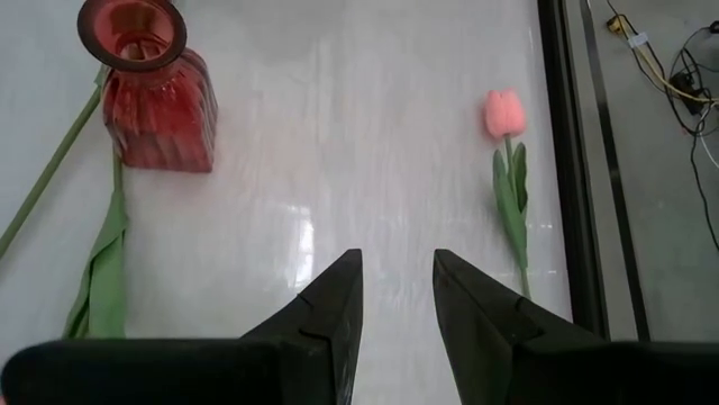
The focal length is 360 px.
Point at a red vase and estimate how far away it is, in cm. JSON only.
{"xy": [158, 95], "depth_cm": 17.0}
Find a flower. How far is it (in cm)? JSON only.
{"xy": [506, 118], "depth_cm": 31.9}
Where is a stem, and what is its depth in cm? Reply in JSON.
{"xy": [30, 200], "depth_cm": 20.8}
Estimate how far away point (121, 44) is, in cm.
15.1
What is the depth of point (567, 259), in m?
0.339
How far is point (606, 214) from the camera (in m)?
1.635
